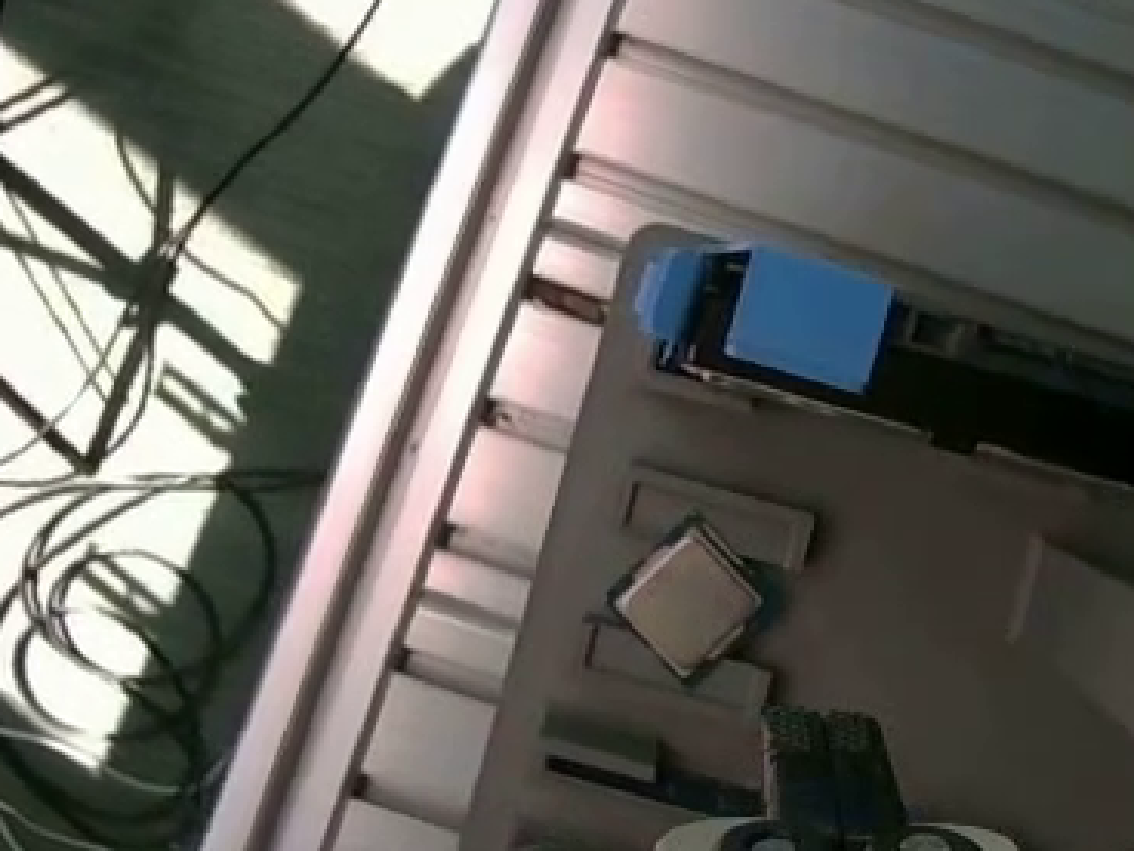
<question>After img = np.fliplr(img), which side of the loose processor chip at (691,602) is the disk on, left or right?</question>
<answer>Left</answer>
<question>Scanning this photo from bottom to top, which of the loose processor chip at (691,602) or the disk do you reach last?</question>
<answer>The disk</answer>
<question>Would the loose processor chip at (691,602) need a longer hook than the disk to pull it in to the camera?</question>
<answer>Yes</answer>
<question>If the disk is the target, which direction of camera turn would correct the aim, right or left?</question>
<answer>Right</answer>
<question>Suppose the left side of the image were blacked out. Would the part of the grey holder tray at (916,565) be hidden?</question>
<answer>No</answer>
